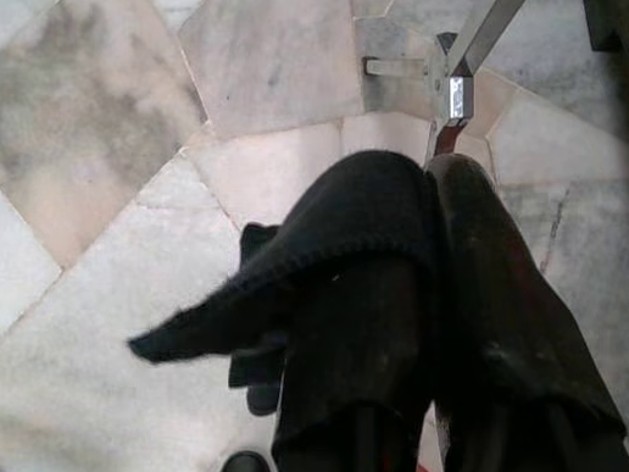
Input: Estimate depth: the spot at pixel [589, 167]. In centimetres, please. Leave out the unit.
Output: 76.3
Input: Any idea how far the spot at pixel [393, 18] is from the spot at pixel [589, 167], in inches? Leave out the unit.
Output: 15.7
